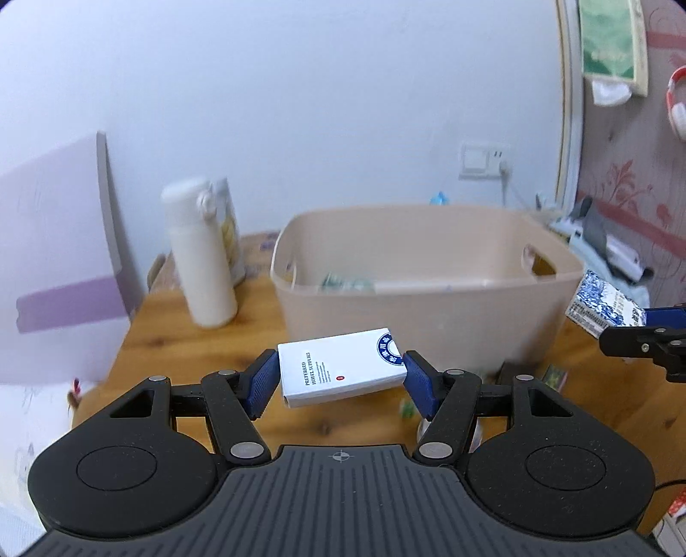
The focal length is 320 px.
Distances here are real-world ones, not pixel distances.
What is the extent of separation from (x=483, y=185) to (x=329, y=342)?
2.444 feet

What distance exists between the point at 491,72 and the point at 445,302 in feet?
2.309

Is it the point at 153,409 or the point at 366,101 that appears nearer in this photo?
the point at 153,409

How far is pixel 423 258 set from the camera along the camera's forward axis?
42.0 cm

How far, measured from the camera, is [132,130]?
485 mm

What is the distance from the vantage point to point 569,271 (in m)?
0.262

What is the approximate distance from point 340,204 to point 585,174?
724 mm

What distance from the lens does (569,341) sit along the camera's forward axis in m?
0.314

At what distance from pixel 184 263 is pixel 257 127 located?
35.9 cm

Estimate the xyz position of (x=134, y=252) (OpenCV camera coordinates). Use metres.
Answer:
(-0.457, -0.064, 0.600)

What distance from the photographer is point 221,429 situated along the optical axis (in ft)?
0.221

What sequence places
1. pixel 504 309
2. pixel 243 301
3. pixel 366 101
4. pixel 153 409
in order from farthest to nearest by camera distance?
1. pixel 366 101
2. pixel 243 301
3. pixel 504 309
4. pixel 153 409

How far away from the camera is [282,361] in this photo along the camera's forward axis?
0.134 meters

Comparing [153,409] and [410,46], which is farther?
[410,46]

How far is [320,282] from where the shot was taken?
41.7cm

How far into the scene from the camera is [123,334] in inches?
21.69

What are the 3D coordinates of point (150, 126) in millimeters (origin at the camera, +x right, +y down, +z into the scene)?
(-377, -304, 494)

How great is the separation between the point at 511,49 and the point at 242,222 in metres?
0.790

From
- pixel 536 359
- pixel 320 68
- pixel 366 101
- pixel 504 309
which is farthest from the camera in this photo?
pixel 366 101

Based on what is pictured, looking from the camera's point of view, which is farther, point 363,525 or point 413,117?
point 413,117

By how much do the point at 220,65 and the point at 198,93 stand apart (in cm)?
6.8

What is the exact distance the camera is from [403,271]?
16.81 inches

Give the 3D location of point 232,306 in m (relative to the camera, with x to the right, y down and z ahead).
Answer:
(-0.139, 0.032, 0.392)
